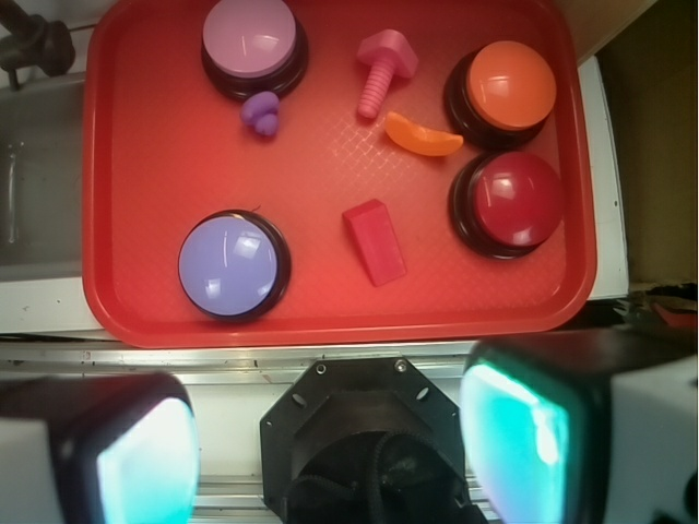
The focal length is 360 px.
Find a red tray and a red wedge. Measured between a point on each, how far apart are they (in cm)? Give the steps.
Red tray: pixel (119, 318), depth ≈ 27.8 cm
Red wedge: pixel (376, 240), depth ≈ 27.5 cm
Offset in the image plane ≈ 21.0 cm
Depth offset = 27.8 − 27.5 = 0.3 cm
Straight-line distance = √(offset in the image plane² + depth offset²) = √(21.0² + 0.3²) = 21.0 cm
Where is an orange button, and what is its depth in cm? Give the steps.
Pixel: (501, 92)
Edge pixels: (478, 53), (543, 118)
Apparent size = √((543 − 478)² + (118 − 53)²) = 92 px
Physical size ≈ 6.8 cm
Depth = focal length × physical size ÷ apparent size = 360 × 6.8 ÷ 92 = 26.6 cm
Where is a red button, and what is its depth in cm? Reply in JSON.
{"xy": [509, 201], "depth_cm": 25.7}
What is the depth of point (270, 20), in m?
0.262
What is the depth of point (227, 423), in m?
0.281
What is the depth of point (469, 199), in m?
0.267
